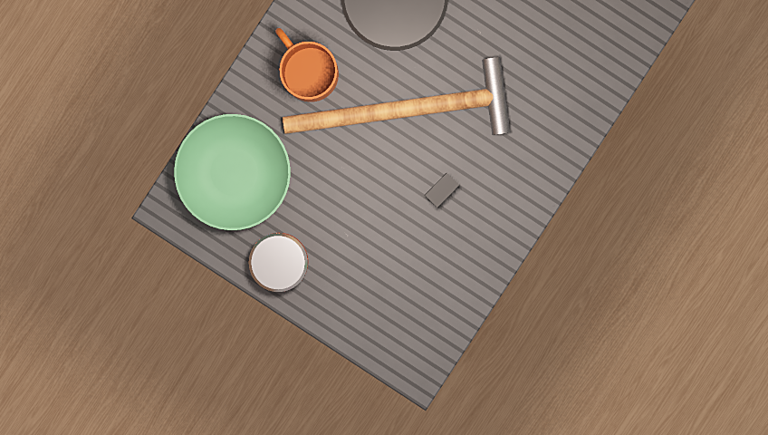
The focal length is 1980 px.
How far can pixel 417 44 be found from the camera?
9.404ft

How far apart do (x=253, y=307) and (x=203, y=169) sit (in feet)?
3.009

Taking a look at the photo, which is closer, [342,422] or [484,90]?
[484,90]

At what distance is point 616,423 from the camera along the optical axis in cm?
376.7

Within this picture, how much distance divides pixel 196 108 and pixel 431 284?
1015mm

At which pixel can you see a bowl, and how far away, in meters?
(232, 171), 2.879 meters

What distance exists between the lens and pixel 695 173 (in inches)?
147.99

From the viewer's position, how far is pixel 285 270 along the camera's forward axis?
285.0cm

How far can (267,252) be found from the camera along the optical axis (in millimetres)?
2850

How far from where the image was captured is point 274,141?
2853mm

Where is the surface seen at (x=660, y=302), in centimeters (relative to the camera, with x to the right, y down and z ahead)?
(52.6, 16.1, 376.3)

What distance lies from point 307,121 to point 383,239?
205 mm

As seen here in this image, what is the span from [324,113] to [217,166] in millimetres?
174

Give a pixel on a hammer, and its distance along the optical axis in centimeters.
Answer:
(417,107), 285.6 centimeters

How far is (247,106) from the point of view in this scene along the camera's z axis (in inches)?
113.43

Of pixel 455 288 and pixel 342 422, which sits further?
pixel 342 422

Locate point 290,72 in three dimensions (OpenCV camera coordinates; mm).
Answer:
(-136, -211, 2876)

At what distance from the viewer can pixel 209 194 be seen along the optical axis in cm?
287.7
